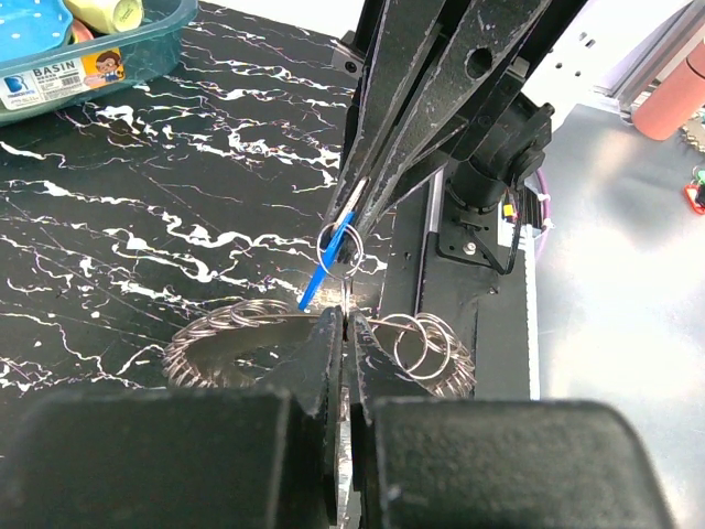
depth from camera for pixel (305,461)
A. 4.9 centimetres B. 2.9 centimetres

A.

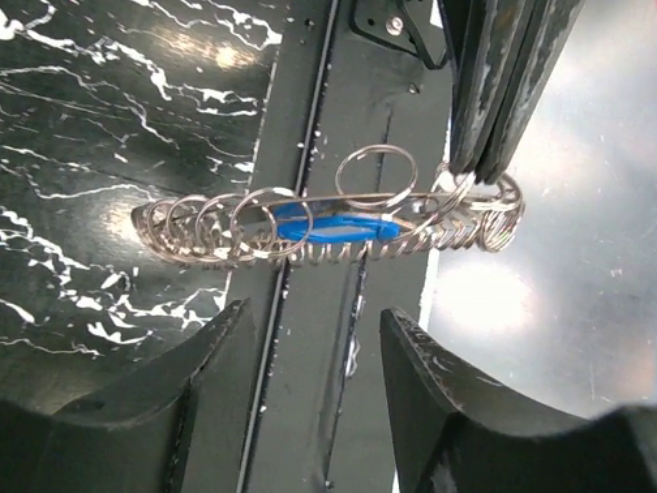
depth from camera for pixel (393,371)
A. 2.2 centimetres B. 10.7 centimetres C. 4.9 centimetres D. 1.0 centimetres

B.

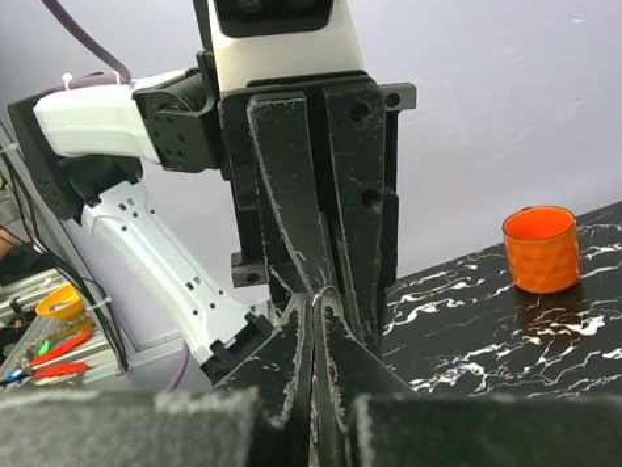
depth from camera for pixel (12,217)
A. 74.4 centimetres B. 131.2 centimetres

A.

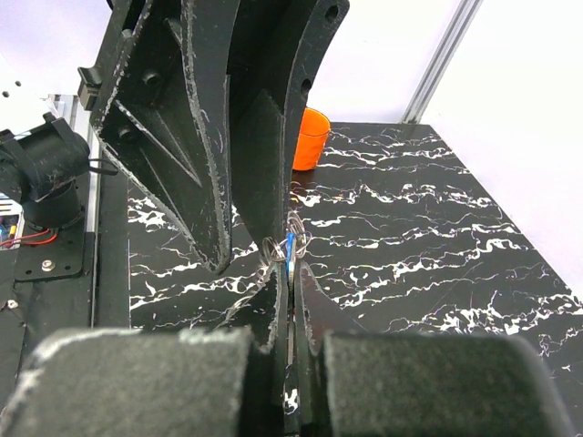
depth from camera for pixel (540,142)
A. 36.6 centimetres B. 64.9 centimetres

B.

